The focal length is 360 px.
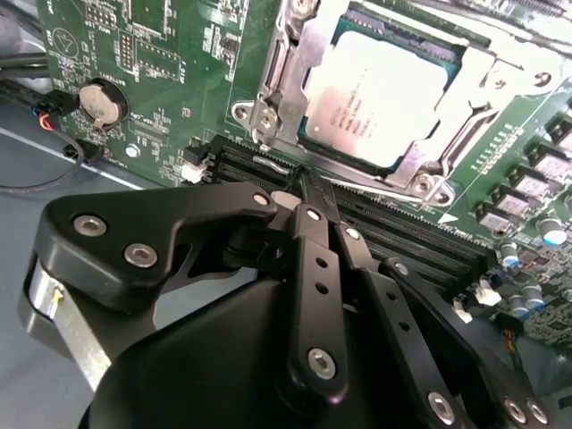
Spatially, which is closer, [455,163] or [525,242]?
[455,163]

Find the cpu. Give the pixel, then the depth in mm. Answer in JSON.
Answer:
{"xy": [380, 88], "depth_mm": 124}

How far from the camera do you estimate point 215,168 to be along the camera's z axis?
16.3cm

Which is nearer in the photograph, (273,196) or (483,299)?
(273,196)

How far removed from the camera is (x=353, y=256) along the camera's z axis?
0.115 metres

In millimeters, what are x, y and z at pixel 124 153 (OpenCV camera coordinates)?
(-87, -32, 191)

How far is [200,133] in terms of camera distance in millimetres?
168

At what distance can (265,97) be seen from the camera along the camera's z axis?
140mm

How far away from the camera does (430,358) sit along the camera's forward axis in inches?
3.14

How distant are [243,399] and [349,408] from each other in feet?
0.073

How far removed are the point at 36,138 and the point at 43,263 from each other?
0.162 m

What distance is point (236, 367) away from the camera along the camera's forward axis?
2.56 inches

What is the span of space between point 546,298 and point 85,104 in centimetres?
24.6

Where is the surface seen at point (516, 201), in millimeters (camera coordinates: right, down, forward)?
(92, -4, 139)

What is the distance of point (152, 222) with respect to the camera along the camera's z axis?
84 mm

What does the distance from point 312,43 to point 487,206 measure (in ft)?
0.322

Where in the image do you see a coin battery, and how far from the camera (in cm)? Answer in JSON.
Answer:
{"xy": [98, 101], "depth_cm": 16.4}

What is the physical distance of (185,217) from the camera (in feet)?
0.297

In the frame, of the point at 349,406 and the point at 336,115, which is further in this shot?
the point at 336,115
